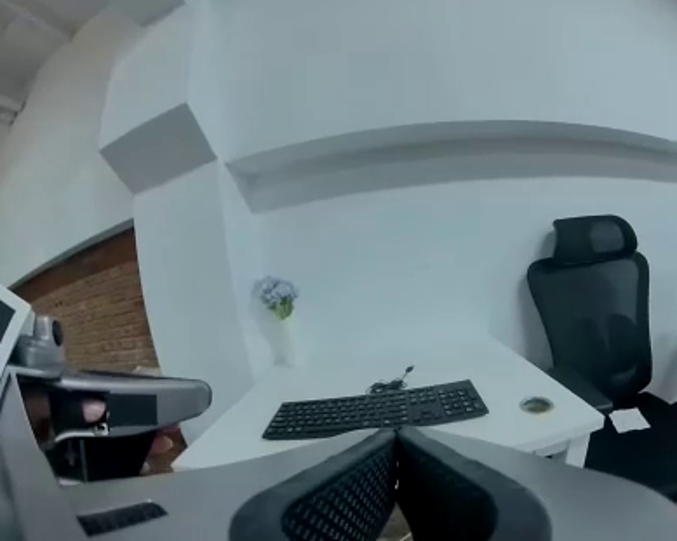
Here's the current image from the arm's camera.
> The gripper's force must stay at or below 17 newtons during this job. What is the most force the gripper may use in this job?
17 newtons
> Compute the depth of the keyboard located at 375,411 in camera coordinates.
Roughly 48 centimetres.
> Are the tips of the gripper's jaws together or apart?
Together
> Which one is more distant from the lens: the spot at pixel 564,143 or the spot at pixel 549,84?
The spot at pixel 564,143.
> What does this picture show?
A gripper faces a white desk with a black keyboard and a vase of bluish flowers on it, with a black mesh office chair to the right.
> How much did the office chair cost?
Can't tell from the photo
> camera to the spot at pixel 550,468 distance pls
Roughly 5 centimetres.
